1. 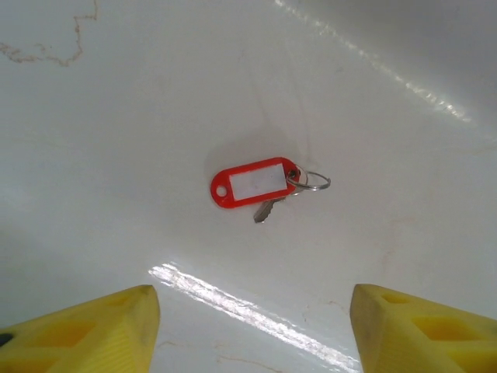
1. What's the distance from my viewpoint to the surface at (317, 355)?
17.7 cm
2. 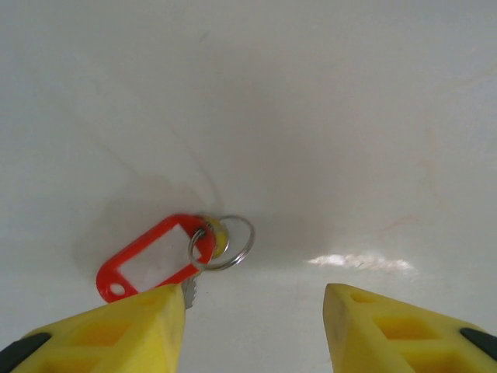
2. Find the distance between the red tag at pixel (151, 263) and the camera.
11.1 cm
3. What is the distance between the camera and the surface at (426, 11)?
9.5 cm
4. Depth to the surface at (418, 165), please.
10.8 cm
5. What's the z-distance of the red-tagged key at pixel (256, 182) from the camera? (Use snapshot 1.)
16.8 cm
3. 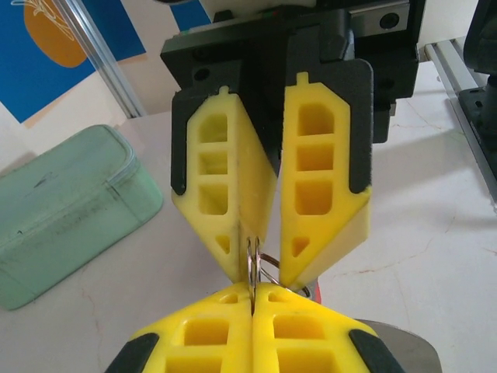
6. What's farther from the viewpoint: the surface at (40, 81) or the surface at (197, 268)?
the surface at (40, 81)
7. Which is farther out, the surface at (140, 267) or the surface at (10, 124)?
the surface at (10, 124)
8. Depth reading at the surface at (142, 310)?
32.6 cm
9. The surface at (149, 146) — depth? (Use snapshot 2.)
10.2 cm
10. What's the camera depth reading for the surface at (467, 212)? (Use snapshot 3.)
29.0 cm
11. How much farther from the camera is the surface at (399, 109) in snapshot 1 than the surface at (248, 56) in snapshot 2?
7.6 cm
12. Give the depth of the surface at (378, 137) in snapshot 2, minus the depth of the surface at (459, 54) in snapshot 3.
-41.1 cm
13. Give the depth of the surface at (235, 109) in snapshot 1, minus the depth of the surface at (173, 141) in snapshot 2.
6.4 cm
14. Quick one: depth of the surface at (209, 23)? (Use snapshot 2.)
9.3 cm
